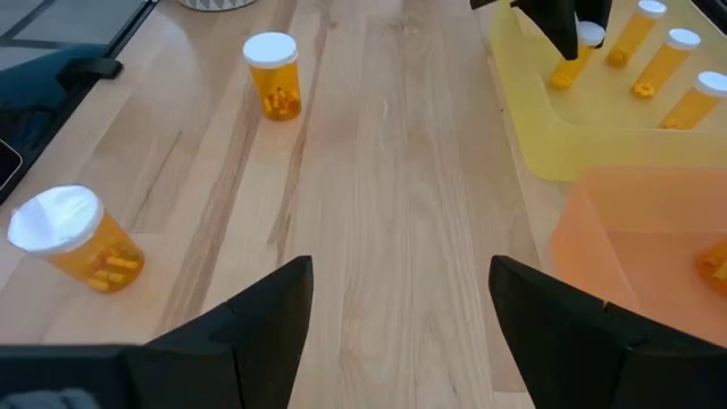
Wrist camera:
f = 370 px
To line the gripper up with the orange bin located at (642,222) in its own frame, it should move 7.7in right and 2.0in down.
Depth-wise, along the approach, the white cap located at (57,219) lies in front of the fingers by 3.7in.
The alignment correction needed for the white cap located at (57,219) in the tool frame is 7.3in left and 0.9in down.
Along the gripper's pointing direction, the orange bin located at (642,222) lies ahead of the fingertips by 6.2in.
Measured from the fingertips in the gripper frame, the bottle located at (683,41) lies 10.8in right, 3.1in up and 10.4in forward.
